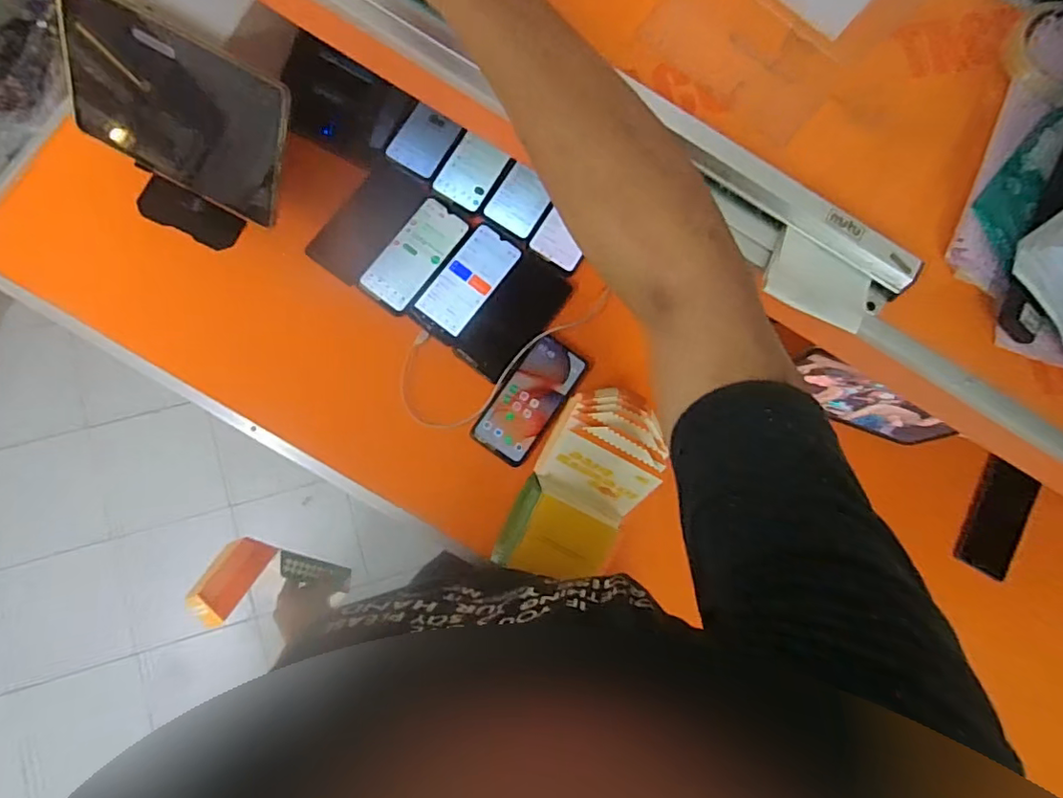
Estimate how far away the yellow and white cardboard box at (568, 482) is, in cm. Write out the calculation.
Edges: (634, 395), (540, 575)
Physical size across the line of sight: about 20.9 cm
Size in the image = sqrt((634 - 540)^2 + (575 - 395)^2) = 203 px
Focal length: about 560 px
Depth = focal length * physical size / size in the image = 560 * 20.9 / 203 = 57.7 cm
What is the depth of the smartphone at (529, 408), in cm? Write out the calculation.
Edges: (567, 346), (492, 453)
Physical size across the line of sight: about 17.2 cm
Size in the image = sqrt((567 - 492)^2 + (453 - 346)^2) = 131 px
Depth = focal length * physical size / size in the image = 560 * 17.2 / 131 = 73.5 cm
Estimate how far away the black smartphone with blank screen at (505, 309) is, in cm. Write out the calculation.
Edges: (555, 267), (472, 366)
Physical size across the line of sight: about 17.3 cm
Size in the image = sqrt((555 - 472)^2 + (366 - 267)^2) = 129 px
Depth = focal length * physical size / size in the image = 560 * 17.3 / 129 = 75.1 cm
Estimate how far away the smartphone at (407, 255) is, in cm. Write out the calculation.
Edges: (449, 211), (377, 300)
Physical size across the line of sight: about 15.2 cm
Size in the image = sqrt((449 - 377)^2 + (300 - 211)^2) = 114 px
Depth = focal length * physical size / size in the image = 560 * 15.2 / 114 = 74.7 cm
